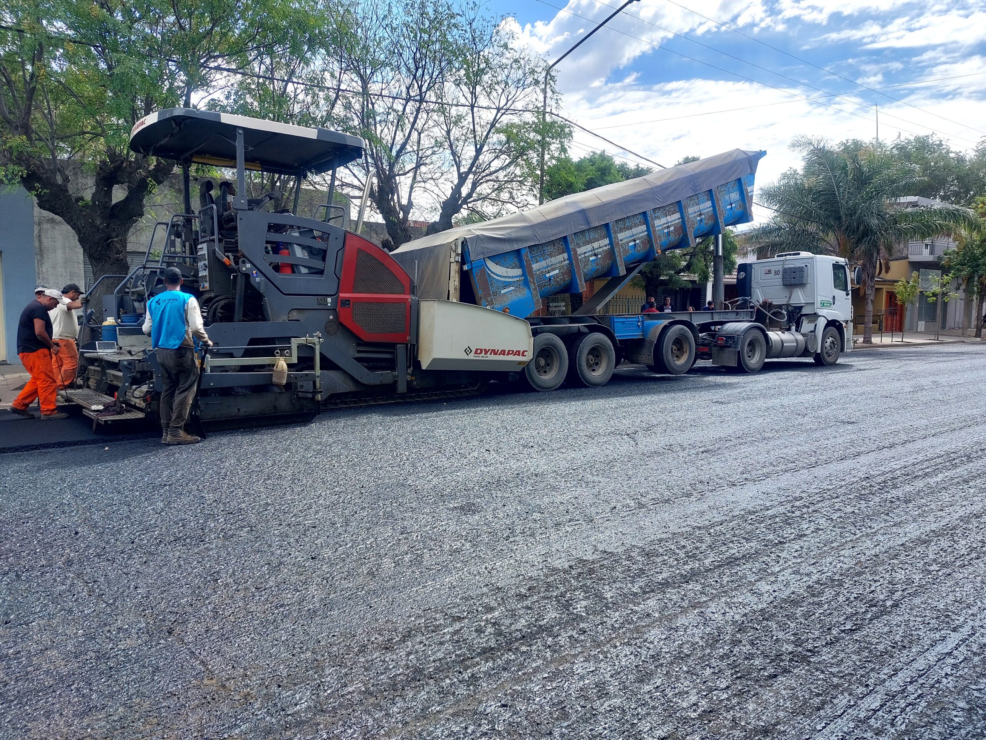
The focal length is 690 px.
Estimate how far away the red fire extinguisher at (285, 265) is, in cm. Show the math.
Opposite edges: (283, 242), (284, 273)
Physical span ≈ 36.9 cm
Span in pixels = √((284 − 283)² + (273 − 242)²) = 31 px
Distance = focal length × physical span ÷ span in pixels = 690 × 36.9 ÷ 31 = 821.3 cm
